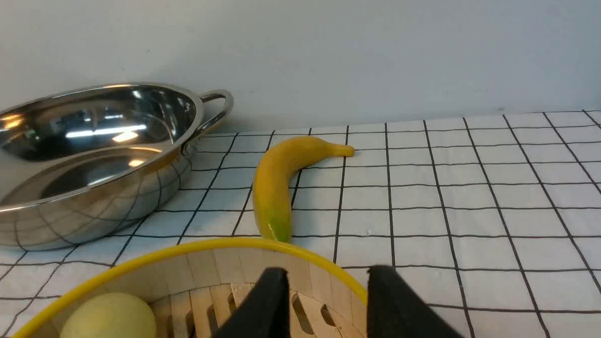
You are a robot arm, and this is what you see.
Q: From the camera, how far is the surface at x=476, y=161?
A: Its depth is about 18.9 inches.
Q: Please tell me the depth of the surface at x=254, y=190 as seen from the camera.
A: Close to 16.9 inches.
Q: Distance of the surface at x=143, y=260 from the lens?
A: I'd estimate 12.1 inches.
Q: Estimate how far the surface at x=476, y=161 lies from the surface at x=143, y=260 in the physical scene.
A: Estimated: 13.7 inches.
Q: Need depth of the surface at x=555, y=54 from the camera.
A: Roughly 20.5 inches from the viewpoint.
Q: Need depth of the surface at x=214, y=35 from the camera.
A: Around 21.5 inches.
